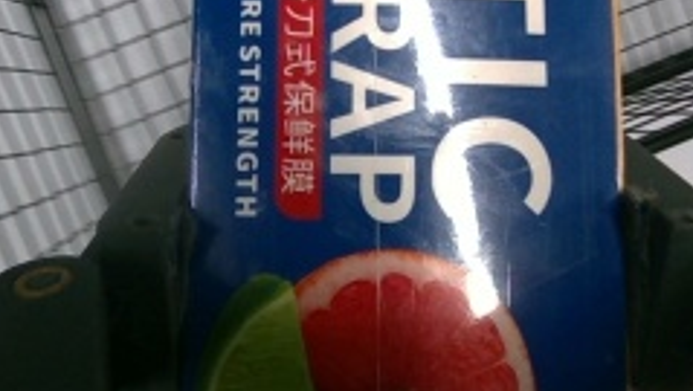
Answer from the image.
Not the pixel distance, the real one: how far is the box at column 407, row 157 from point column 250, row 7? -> Straight line: 28mm.
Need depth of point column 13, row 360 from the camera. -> It's roughly 59mm from the lens.
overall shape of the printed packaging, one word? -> Rectangular
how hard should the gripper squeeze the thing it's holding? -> Gently, to avoid crushing it
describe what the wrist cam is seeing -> A glossy blue box with large white lettering, a red label with Chinese characters, and pictures of cut citrus fruit sits between two dark gripper fingers. The box fills most of the middle of the view and has bright glare on it. Behind it are pale ribbed panels and dark wire or bar structures.
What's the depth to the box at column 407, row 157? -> The camera is 79mm from the box at column 407, row 157.
